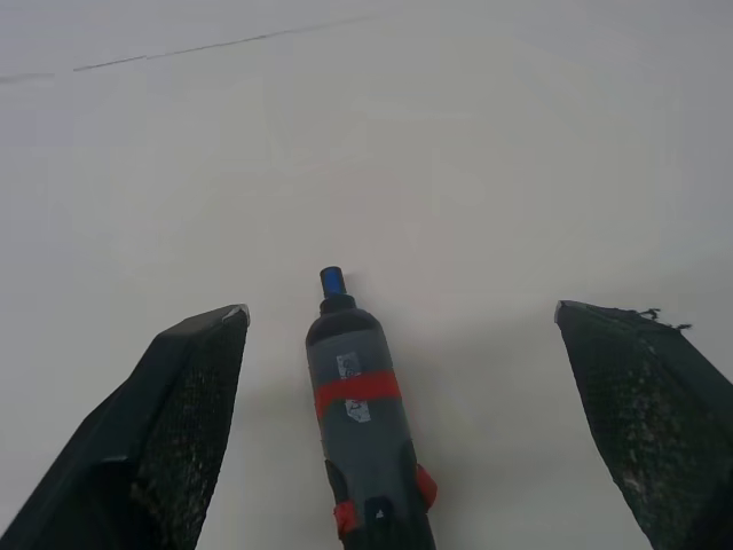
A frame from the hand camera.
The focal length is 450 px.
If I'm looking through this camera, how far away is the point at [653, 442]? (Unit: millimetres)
about 69 millimetres

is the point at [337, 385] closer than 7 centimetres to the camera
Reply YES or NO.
NO

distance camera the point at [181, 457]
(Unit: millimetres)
about 66 millimetres

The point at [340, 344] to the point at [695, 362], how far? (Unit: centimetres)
about 12.5 centimetres

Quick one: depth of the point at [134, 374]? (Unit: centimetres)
about 6.6 centimetres

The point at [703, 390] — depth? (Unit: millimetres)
about 62 millimetres

